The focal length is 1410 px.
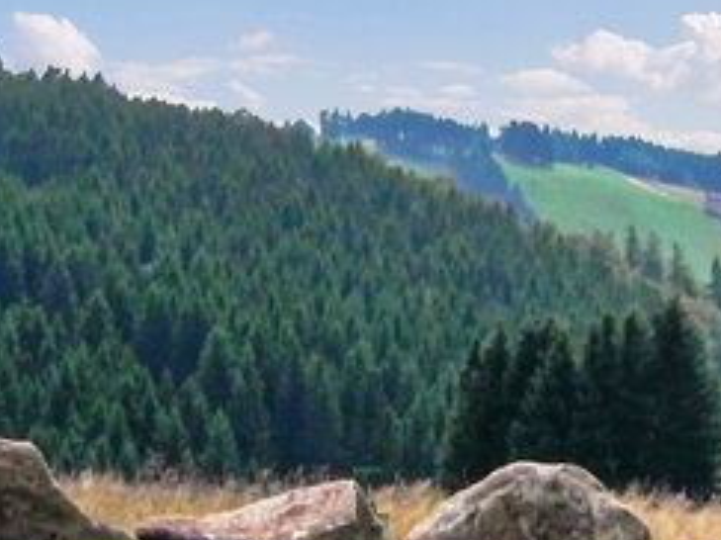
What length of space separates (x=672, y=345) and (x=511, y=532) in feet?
160

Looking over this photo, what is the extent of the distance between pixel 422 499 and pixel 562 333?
43.5 m

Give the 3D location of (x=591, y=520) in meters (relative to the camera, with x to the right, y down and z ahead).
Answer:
(2.03, 2.19, 12.11)

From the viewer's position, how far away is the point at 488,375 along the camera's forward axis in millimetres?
62099

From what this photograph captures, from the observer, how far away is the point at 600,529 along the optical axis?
12091mm

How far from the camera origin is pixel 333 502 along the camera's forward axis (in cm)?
1168

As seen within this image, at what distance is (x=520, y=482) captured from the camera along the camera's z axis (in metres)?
12.3

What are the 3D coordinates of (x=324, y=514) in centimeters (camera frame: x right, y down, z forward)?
(-29, 202, 1153)

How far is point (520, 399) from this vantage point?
60.8 meters

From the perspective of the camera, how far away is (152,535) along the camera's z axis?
11496mm

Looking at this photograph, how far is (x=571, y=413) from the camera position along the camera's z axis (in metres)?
58.8

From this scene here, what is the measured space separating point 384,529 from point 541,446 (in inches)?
1871

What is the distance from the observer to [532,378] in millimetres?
60017

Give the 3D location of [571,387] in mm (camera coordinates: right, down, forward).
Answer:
(8917, 4962, 59019)

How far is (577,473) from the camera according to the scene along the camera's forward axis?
498 inches

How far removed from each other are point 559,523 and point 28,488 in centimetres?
445

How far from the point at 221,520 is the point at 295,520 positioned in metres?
0.67
